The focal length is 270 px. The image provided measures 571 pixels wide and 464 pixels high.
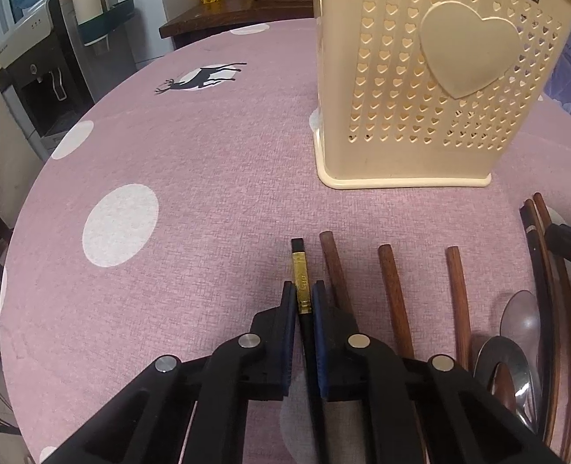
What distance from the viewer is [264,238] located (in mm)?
149

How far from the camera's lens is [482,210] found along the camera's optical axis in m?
0.146

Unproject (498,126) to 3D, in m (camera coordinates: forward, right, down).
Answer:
(0.114, 0.125, -0.061)

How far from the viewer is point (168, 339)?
121 millimetres

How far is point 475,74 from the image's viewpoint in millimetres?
86

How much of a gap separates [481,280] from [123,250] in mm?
218

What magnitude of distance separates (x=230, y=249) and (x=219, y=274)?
0.016 meters

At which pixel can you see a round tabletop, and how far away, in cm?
(215, 171), 18.0 cm

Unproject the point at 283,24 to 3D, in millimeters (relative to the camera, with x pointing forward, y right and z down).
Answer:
(373, -10, -363)

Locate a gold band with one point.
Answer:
(301, 272)

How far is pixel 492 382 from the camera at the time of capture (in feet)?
0.262

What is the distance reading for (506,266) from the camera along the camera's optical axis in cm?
12.3

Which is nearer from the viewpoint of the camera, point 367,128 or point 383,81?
point 383,81

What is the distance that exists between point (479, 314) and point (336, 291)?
0.081m

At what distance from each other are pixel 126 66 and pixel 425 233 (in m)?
0.939

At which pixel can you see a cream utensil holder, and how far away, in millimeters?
[431,71], 91 millimeters

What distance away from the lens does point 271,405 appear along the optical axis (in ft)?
0.337

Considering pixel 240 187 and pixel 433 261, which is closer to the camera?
pixel 433 261

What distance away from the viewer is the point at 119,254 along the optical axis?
150 mm

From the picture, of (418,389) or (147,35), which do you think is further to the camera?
(147,35)
